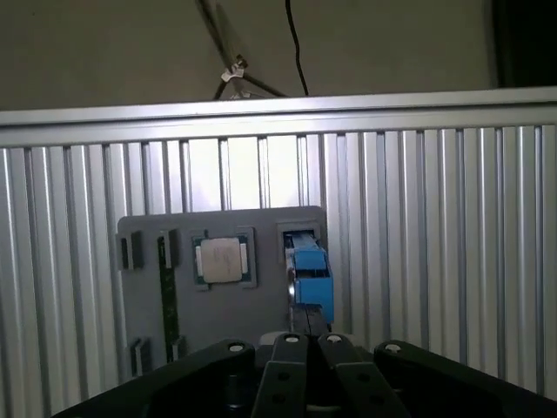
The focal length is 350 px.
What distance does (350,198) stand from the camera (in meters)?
0.340

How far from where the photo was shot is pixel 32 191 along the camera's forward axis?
0.346m

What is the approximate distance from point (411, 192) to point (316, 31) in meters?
0.931

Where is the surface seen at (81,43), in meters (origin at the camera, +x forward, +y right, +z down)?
(1.090, -0.634, -0.545)

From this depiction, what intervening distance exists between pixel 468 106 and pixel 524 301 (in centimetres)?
20.4

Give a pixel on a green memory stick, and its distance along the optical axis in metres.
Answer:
[163,288], 0.314 metres

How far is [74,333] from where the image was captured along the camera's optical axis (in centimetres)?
34.8

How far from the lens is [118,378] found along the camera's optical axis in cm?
34.9

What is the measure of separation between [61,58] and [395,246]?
48.37 inches

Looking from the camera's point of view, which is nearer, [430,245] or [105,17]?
[430,245]

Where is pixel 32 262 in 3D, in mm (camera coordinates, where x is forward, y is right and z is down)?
(347, -251, 50)

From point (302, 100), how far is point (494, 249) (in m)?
0.242

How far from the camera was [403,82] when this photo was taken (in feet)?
3.544

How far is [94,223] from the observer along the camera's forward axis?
1.125 ft

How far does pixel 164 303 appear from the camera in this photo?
1.031 ft

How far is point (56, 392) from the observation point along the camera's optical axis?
0.352m

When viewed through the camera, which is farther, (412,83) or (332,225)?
(412,83)

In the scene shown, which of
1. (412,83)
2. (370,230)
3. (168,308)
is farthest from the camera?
(412,83)
